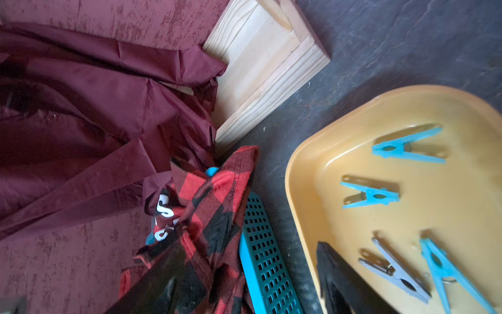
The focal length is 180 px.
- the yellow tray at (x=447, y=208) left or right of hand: right
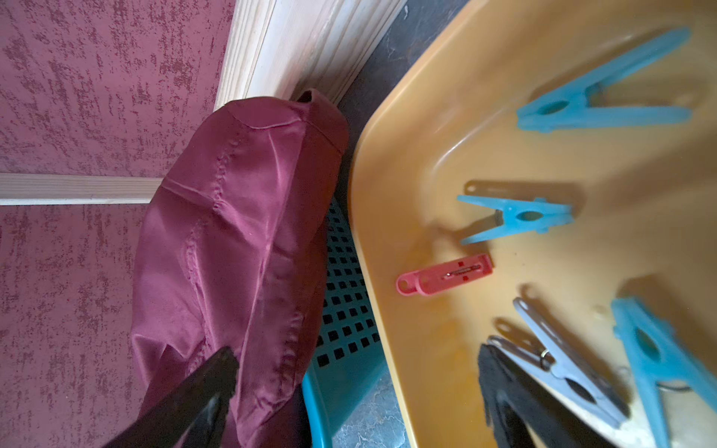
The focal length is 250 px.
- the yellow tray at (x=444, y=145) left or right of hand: right
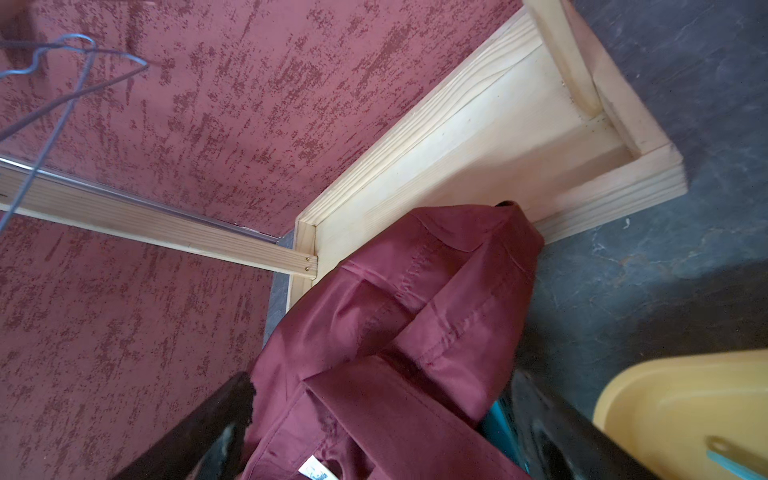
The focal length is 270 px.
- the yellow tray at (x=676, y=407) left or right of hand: right
